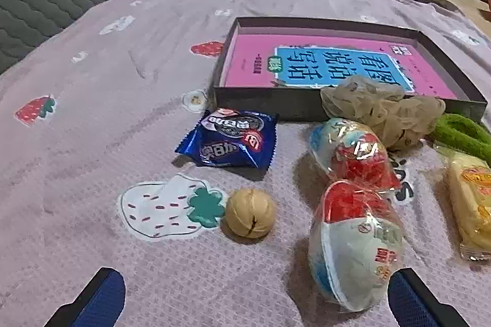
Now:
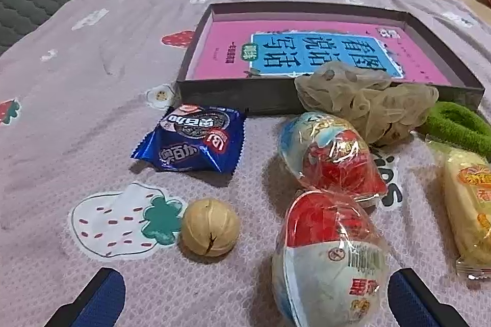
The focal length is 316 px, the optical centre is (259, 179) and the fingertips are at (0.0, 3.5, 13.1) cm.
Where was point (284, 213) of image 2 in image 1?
[318, 200]
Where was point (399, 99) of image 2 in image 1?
[412, 109]
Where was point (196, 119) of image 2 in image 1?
[233, 121]
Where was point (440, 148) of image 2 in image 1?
[446, 153]
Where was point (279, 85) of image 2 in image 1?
[303, 95]
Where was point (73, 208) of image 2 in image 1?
[122, 194]
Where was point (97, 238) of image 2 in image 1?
[145, 221]
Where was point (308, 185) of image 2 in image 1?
[335, 178]
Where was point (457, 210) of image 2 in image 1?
[460, 203]
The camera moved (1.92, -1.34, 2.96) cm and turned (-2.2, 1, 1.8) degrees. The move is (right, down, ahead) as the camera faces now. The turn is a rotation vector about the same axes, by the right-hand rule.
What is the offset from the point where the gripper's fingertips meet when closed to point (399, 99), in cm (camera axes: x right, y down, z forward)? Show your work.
Same point in image 1: (412, 109)
Lens distortion: too large to triangulate
Estimated depth ≈ 19.0 cm
Right of the camera ≈ 9.3 cm
Down from the camera ≈ -5.4 cm
From the fingertips = (right, down, depth) − fingertips = (9.3, -5.4, 19.0) − (0.0, 3.5, 13.1) = (9.3, -8.9, 5.9) cm
Between the fingers? no
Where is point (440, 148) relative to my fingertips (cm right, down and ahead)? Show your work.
Same point in image 1: (446, 153)
Lens distortion: too large to triangulate
Estimated depth ≈ 22.4 cm
Right of the camera ≈ 14.6 cm
Down from the camera ≈ -2.6 cm
From the fingertips = (right, down, depth) − fingertips = (14.6, -2.6, 22.4) − (0.0, 3.5, 13.1) = (14.6, -6.1, 9.3) cm
Between the fingers? no
